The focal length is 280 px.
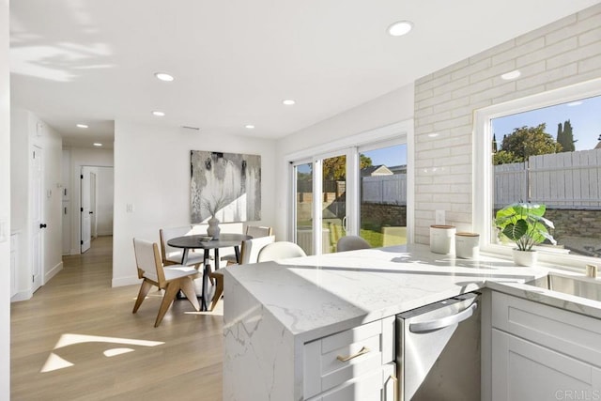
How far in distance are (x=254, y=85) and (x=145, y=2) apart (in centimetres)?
125

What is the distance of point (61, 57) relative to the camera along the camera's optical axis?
2.17 metres

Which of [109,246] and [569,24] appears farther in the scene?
[109,246]

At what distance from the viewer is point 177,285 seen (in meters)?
3.03

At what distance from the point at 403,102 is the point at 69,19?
2.58 metres

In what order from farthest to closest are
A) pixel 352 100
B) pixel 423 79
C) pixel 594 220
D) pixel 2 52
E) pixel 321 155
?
1. pixel 321 155
2. pixel 352 100
3. pixel 423 79
4. pixel 594 220
5. pixel 2 52

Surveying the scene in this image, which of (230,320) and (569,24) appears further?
(569,24)

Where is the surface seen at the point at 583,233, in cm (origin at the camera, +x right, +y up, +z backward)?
(166, -19, -167)

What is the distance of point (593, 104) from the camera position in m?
1.63

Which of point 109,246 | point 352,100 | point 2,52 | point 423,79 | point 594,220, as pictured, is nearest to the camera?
point 2,52

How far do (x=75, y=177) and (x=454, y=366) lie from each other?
7739 mm

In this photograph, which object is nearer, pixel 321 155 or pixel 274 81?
pixel 274 81

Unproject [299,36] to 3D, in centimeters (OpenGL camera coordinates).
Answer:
(-1, 108, -188)

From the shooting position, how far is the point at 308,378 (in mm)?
884

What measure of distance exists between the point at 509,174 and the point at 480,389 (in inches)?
55.8

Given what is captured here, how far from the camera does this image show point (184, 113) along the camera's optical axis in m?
3.65

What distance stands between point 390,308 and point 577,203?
1.52m

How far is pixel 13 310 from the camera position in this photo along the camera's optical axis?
3.22 m

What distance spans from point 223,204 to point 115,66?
2.77 meters

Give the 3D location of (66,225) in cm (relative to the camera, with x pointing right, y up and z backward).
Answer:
(-494, -53, -600)

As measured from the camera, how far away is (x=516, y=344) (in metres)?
1.28

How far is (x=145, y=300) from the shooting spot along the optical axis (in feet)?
11.6

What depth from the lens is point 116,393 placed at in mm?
1886
